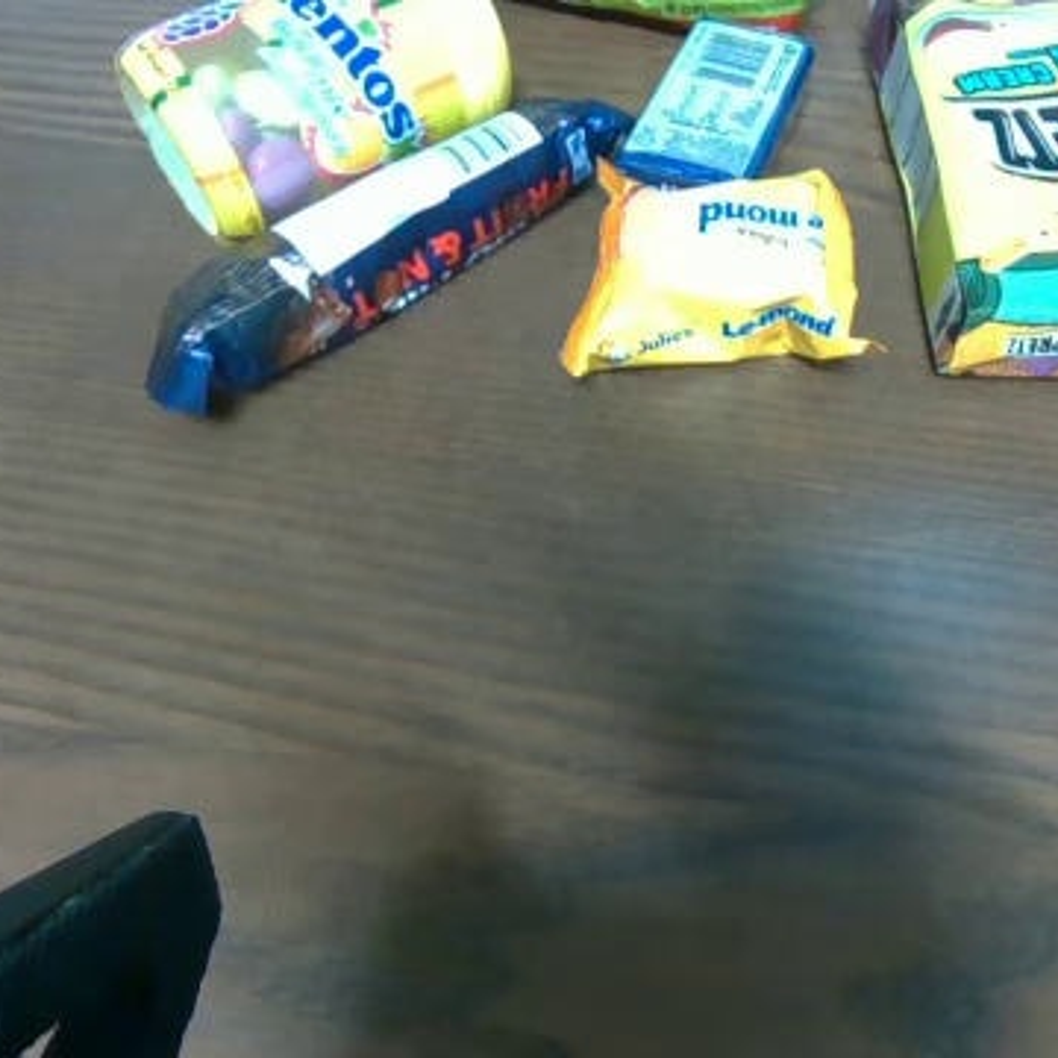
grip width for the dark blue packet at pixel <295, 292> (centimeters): 3.2
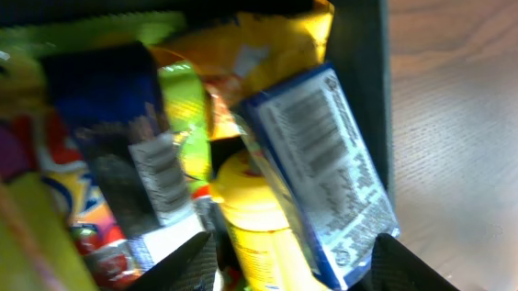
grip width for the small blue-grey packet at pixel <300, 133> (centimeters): 3.8
